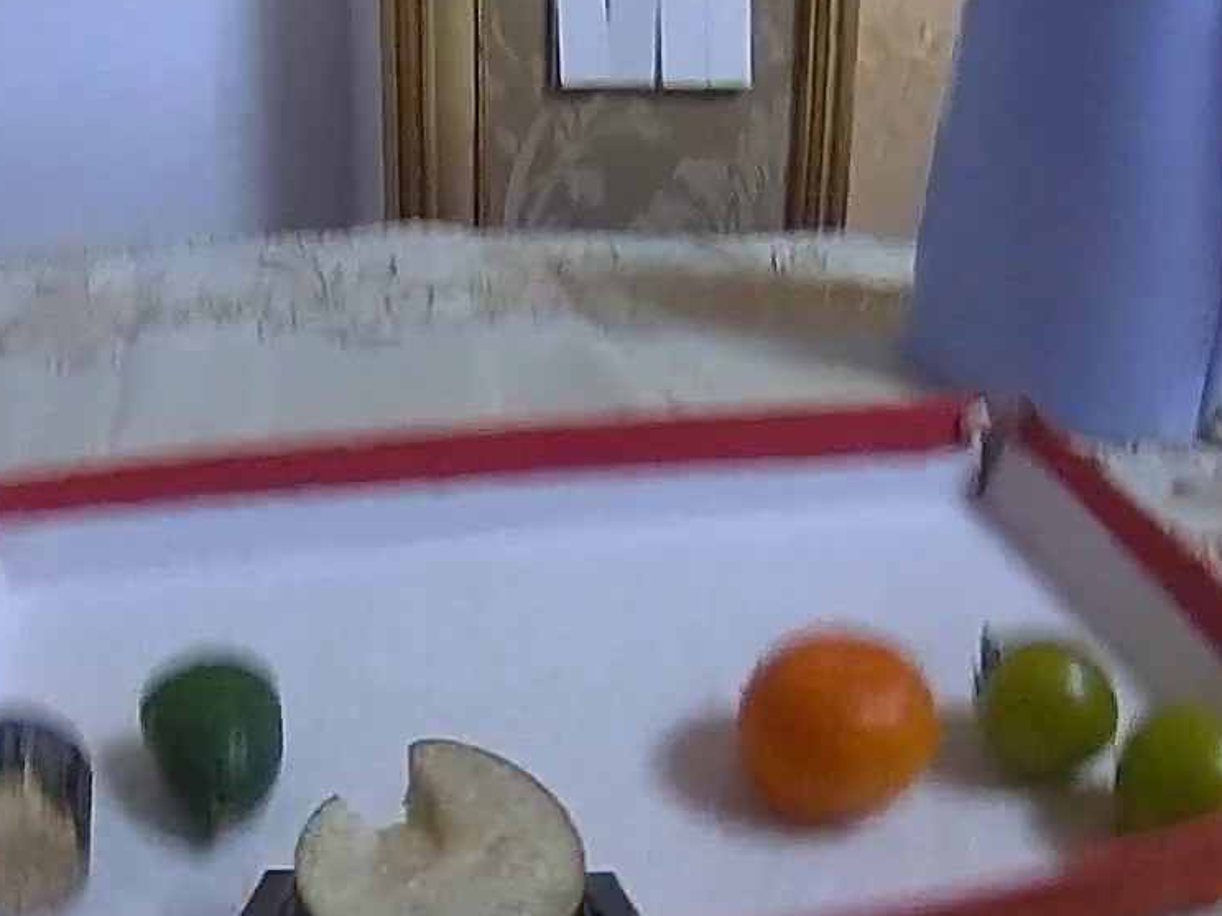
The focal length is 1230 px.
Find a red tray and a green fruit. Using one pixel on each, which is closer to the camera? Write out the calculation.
Red tray: pixel (1071, 903), depth ≈ 20.4 cm
Green fruit: pixel (211, 744), depth ≈ 24.1 cm
Compare the depths: 20.4 < 24.1
Closer: red tray
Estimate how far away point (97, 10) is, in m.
0.810
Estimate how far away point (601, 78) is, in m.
0.868
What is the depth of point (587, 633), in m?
0.311
